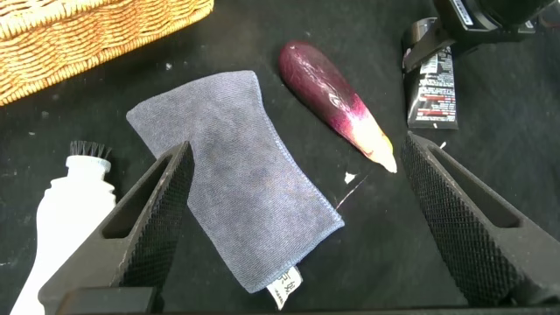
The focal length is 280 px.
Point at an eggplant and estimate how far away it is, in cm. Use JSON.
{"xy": [311, 77], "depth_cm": 26.8}
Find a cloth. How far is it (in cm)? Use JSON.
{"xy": [265, 214], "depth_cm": 22.3}
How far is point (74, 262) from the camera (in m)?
0.07
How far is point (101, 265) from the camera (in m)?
0.06
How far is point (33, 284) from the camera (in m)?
0.16
